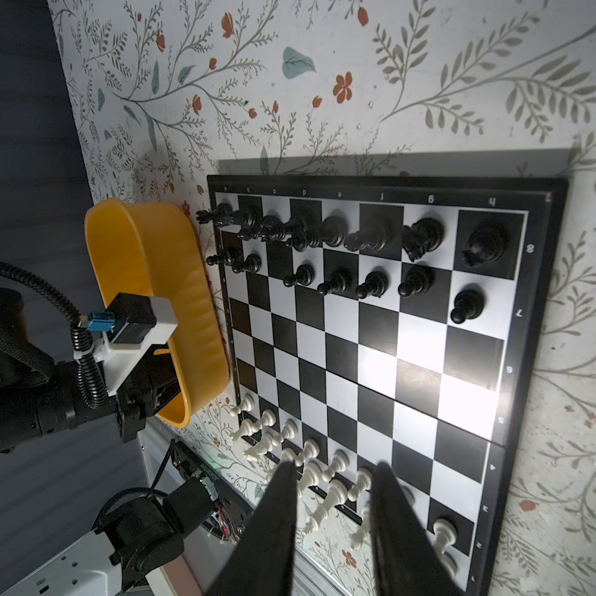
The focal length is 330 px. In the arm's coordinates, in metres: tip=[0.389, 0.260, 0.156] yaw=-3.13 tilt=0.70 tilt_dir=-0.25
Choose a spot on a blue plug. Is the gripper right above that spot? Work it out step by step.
Blue plug: at (97, 318)
Spot straight below the gripper: (472, 329)
Gap right in the picture ~ -0.251 m
Gap up in the picture ~ -0.022 m (measured parallel to the ground, though from here the point appears above the landing spot)
Picture right, in the arm's axes = (cos(yaw), sin(yaw)) = (cos(-3.13), sin(-3.13)) = (-1.000, -0.012)
Picture up, in the arm's axes = (-sin(yaw), cos(yaw)) = (0.012, -1.000)
Move = gap right * picture right + gap up * picture up = -0.251 * (-1.000, -0.012) + (-0.022) * (0.012, -1.000) = (0.251, 0.025) m
Target = tip + move = (0.389, 0.260) + (0.251, 0.025) = (0.640, 0.285) m
Length of the move = sqrt(0.251**2 + 0.025**2) = 0.252 m
Lined up (within 0.02 m)? 0.252 >= 0.02, so no
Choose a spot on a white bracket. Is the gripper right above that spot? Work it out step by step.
White bracket: at (122, 361)
Spot straight below the gripper: (472, 329)
Gap right in the picture ~ -0.264 m
Gap up in the picture ~ -0.068 m
Picture right, in the arm's axes = (cos(yaw), sin(yaw)) = (cos(-3.13), sin(-3.13)) = (-1.000, -0.012)
Picture up, in the arm's axes = (-sin(yaw), cos(yaw)) = (0.012, -1.000)
Move = gap right * picture right + gap up * picture up = -0.264 * (-1.000, -0.012) + (-0.068) * (0.012, -1.000) = (0.263, 0.071) m
Target = tip + move = (0.389, 0.260) + (0.263, 0.071) = (0.652, 0.331) m
Length of the move = sqrt(0.263**2 + 0.071**2) = 0.272 m
Lined up (within 0.02 m)? 0.272 >= 0.02, so no
